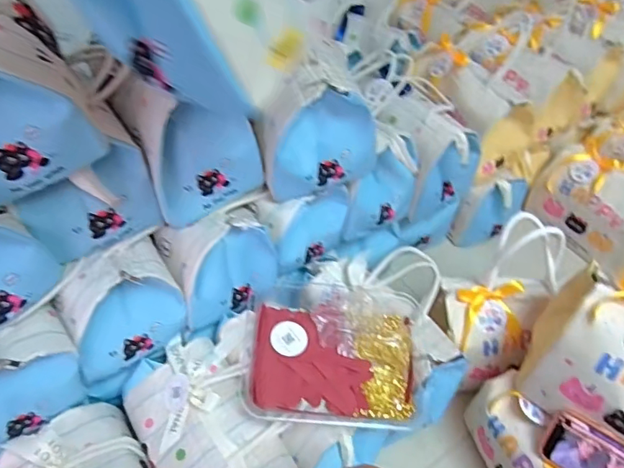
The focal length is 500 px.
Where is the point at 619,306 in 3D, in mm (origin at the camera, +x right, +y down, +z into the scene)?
(390, 92, 625)

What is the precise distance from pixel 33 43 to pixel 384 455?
0.755 m

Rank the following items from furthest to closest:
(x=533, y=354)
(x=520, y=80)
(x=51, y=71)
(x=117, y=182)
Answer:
1. (x=520, y=80)
2. (x=533, y=354)
3. (x=117, y=182)
4. (x=51, y=71)

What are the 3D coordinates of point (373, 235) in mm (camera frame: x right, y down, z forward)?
(119, 3, 961)

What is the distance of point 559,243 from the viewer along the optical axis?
75.4cm

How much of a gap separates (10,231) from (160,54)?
32.3 cm

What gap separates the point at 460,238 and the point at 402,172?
1.091 ft

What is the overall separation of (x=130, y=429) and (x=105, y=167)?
0.383 meters

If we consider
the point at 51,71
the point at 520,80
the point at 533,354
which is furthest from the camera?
the point at 520,80

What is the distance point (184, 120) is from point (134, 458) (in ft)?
1.501

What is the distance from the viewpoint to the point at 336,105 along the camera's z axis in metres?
0.676

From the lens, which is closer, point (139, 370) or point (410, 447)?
point (139, 370)

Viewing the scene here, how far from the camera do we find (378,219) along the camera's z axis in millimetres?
861

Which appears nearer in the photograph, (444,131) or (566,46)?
(444,131)

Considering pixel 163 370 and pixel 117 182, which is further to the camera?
pixel 163 370

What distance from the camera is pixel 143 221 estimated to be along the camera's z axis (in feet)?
2.240

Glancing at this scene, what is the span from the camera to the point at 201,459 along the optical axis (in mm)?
648

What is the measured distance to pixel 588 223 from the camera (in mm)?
1070

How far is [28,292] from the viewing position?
1.938ft

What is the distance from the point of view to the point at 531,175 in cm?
113.2

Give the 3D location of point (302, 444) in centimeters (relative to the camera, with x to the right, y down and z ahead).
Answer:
(-1.4, 29.0, 68.3)

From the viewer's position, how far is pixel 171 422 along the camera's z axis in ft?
2.249

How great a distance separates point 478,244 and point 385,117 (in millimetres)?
376
